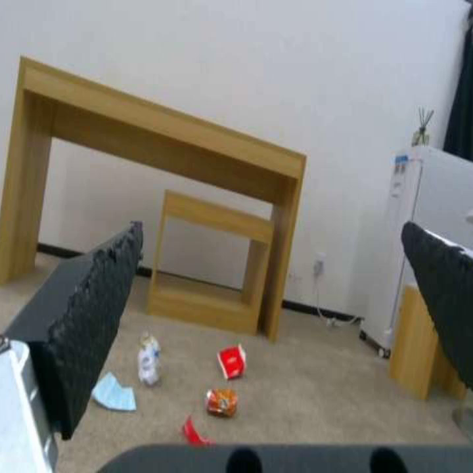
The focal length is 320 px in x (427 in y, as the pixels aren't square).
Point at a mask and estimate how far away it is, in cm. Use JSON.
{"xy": [113, 395], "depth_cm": 90.0}
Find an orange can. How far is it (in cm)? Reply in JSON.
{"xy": [221, 403], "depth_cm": 97.0}
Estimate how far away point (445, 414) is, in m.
1.42
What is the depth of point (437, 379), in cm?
168.3
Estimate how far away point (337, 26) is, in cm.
220.1
